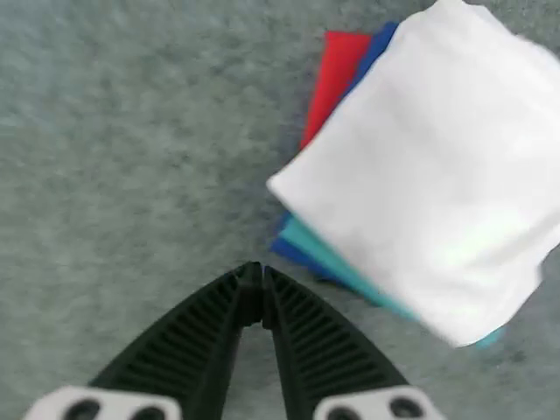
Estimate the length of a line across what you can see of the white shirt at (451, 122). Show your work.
Physical span ≈ 17.9 cm
Edge pixels: (367, 296), (500, 23)
Apparent span = √((500 − 367)² + (296 − 23)²) = 304 px
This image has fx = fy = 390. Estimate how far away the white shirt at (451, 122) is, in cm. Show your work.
Distance = focal length × physical span / apparent span = 390 × 17.9 / 304 = 23.0 cm
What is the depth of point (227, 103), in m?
0.283
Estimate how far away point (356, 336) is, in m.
0.097
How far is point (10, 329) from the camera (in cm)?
26.6
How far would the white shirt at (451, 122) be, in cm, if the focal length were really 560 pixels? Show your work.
Distance = focal length × physical span / apparent span = 560 × 17.9 / 304 = 33.0 cm
